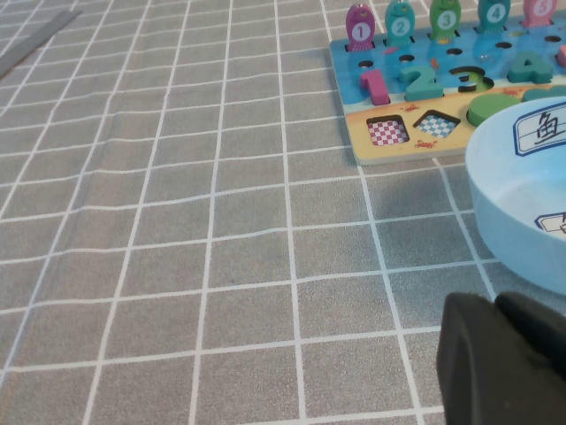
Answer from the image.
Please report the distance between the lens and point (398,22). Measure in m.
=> From the viewpoint of this photo, point (398,22) is 0.486 m away.
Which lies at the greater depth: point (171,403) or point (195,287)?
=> Between point (171,403) and point (195,287), the greater distance from the camera belongs to point (195,287).
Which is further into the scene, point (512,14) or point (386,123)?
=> When point (512,14) and point (386,123) are compared by camera distance, the farther is point (512,14).
